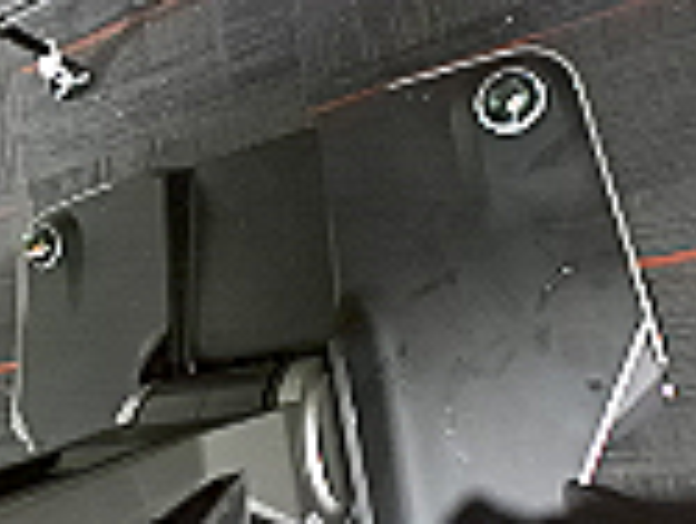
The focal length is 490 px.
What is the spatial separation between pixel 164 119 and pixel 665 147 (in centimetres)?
77.3

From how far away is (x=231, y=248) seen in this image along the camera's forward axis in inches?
20.58

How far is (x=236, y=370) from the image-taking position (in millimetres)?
392

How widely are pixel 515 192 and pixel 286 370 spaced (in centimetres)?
22.7

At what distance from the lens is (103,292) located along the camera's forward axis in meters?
0.53

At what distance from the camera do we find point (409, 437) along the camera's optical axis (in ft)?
1.26

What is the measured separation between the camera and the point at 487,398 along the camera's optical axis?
14.68 inches

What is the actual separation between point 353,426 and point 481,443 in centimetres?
9.6

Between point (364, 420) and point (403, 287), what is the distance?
11.2 centimetres

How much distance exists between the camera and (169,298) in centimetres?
50.0

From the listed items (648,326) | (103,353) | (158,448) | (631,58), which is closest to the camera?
(158,448)

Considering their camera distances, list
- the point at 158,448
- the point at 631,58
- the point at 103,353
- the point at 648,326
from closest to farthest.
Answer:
the point at 158,448 → the point at 648,326 → the point at 103,353 → the point at 631,58

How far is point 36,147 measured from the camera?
0.96m

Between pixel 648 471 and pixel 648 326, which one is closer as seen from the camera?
pixel 648 326

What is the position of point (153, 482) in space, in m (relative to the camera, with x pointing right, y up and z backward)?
(-0.092, -0.104, -0.224)

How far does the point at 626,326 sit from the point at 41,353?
1.929ft

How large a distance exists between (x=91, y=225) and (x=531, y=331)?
487 millimetres

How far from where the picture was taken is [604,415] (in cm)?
34.8

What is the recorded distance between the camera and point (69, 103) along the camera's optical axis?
3.096ft

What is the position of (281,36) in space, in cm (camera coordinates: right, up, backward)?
(-11.2, 37.4, -80.3)

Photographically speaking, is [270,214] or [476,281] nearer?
[476,281]

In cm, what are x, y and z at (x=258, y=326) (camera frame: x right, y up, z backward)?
(-8.9, -6.4, -48.1)
